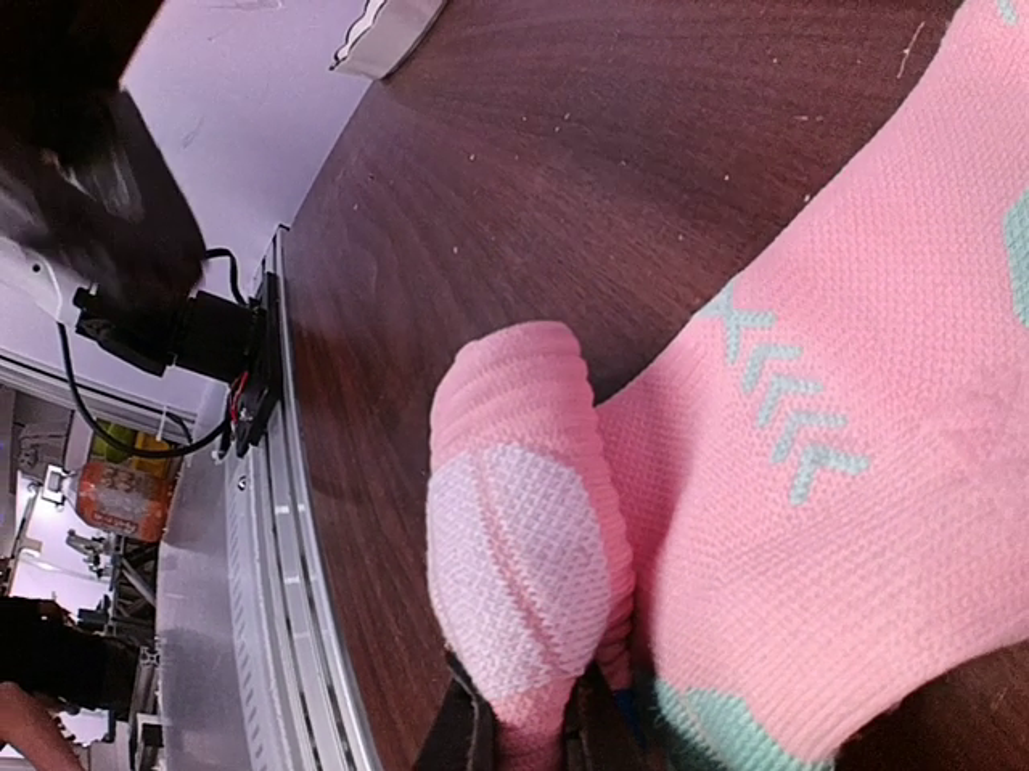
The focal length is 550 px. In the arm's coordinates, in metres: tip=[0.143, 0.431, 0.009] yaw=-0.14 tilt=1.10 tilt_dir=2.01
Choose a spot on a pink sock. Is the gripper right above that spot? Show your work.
Pink sock: at (836, 418)
Going straight down, the gripper lands at: (543, 672)
Offset right in the image ≈ 0.061 m
Offset up in the image ≈ 0.035 m
Image right, in the arm's axes = (cos(yaw), sin(yaw)) = (cos(-0.14), sin(-0.14)) = (0.990, -0.140)
Image up, in the arm's axes = (-sin(yaw), cos(yaw)) = (0.140, 0.990)
Move = offset right · image right + offset up · image up = 0.061 · (0.990, -0.140) + 0.035 · (0.140, 0.990) = (0.065, 0.026) m
New position = tip + move = (0.143, 0.431) + (0.065, 0.026) = (0.208, 0.457) m
Length of the move = √(0.065² + 0.026²) = 0.070 m
Lined up (within 0.02 m)? 0.070 ≥ 0.02, so no
